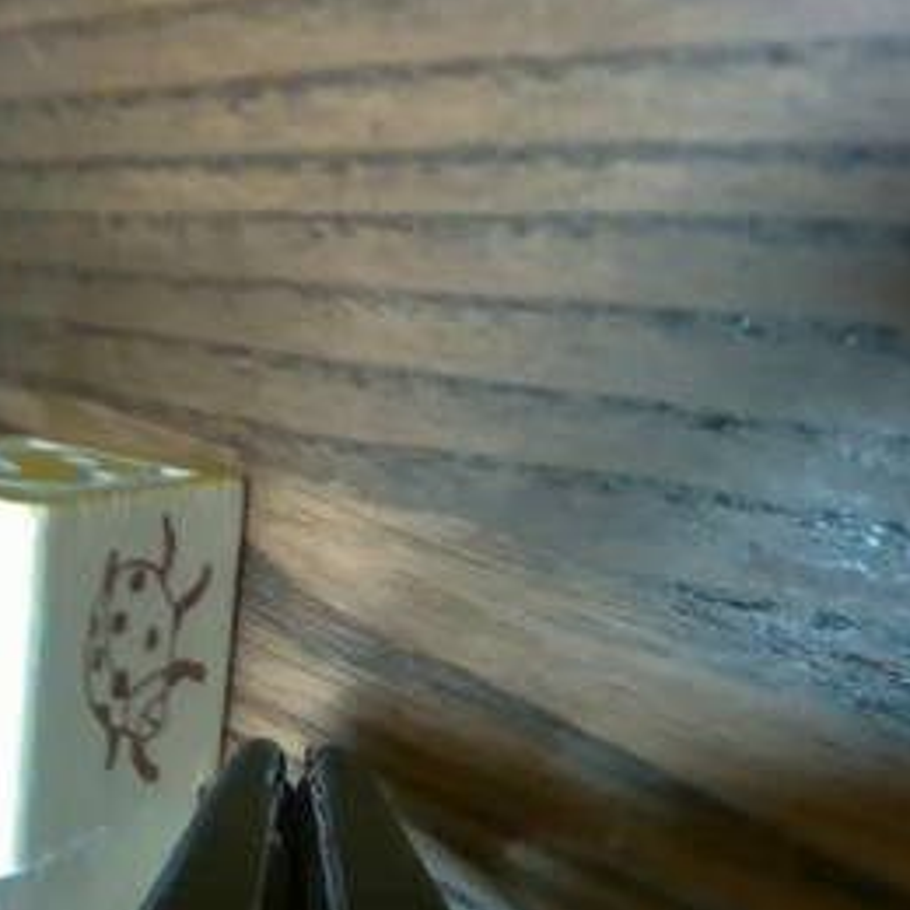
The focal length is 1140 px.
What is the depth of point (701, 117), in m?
0.087
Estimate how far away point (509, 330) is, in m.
0.096
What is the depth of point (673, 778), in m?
0.088
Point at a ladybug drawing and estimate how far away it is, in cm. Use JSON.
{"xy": [134, 670], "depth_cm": 9.8}
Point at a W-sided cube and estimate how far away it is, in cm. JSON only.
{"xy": [8, 684], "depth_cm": 8.8}
